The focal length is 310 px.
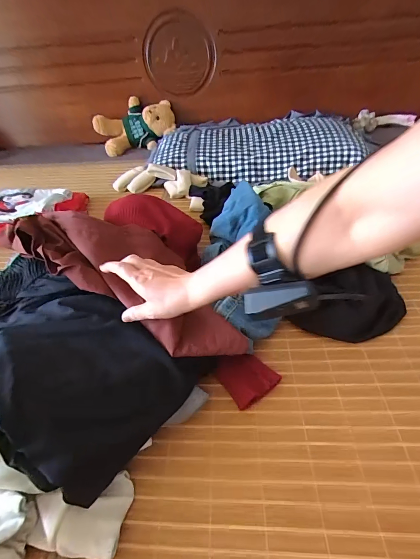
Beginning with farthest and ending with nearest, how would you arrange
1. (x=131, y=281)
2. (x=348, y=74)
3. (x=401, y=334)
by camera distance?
(x=348, y=74)
(x=401, y=334)
(x=131, y=281)

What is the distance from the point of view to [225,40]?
2.855 ft

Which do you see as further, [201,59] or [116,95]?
[116,95]

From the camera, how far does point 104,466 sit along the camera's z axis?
1.142 ft

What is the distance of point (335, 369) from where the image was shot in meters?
0.477

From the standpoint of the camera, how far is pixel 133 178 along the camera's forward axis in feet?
2.975

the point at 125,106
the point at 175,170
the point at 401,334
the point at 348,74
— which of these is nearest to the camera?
the point at 401,334

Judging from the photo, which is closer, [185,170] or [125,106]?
[185,170]

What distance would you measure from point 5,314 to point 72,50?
80.1 centimetres

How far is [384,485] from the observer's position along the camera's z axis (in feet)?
1.183

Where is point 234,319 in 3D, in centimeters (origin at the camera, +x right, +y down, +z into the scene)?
(3.9, 6.2, 48.7)

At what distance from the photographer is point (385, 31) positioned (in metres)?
0.905

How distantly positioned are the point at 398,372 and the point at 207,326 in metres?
0.293

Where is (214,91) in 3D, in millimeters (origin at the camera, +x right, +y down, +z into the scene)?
(16, -643, 1066)

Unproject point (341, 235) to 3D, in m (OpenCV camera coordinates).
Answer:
(0.122, -0.040, 0.289)

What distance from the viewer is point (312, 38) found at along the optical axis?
34.85 inches

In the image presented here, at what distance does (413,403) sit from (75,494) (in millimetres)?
433

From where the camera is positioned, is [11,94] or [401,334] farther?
[11,94]

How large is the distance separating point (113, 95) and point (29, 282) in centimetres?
83.2

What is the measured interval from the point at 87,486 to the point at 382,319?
0.487 m

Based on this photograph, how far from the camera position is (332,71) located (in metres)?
0.978

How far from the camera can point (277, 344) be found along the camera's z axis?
1.717ft

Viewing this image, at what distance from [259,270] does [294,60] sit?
2.927 ft
